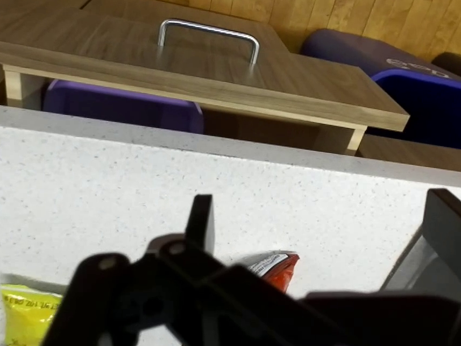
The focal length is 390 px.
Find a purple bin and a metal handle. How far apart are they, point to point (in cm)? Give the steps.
Purple bin: pixel (76, 99), depth ~ 44.8 cm
Metal handle: pixel (171, 21), depth ~ 41.4 cm
Difference in the image plane ~ 13.7 cm
Depth difference = 44.8 - 41.4 = 3.4 cm
Straight-line distance = sqrt(difference in the image plane**2 + depth difference**2) = sqrt(13.7**2 + 3.4**2) = 14.1 cm
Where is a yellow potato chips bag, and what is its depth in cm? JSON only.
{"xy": [30, 305], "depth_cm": 39.9}
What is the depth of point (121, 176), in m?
0.359
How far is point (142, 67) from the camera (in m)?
0.362
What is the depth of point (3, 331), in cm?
45.2
